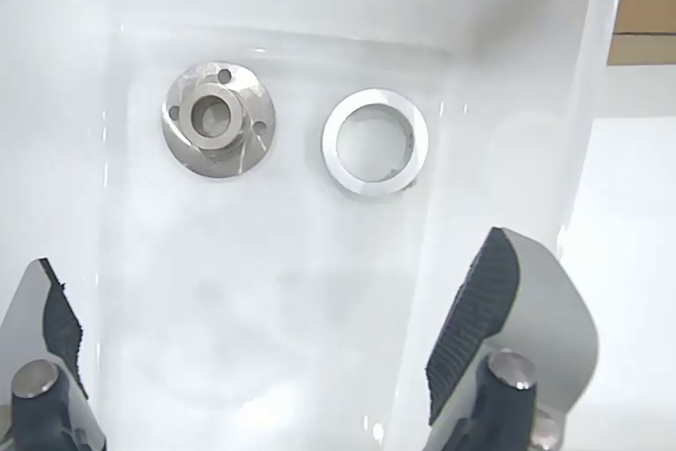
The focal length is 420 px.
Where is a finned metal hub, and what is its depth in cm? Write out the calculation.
Location: (219, 117)
Edges: (218, 62), (218, 177)
Apparent size = 177 - 62 = 115 px
Actual size ~ 5.9 cm
Distance from the camera = focal length * actual size / apparent size = 420 * 5.9 / 115 = 21.5 cm
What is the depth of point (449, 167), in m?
0.214
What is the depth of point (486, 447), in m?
0.066
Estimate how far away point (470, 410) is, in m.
0.070
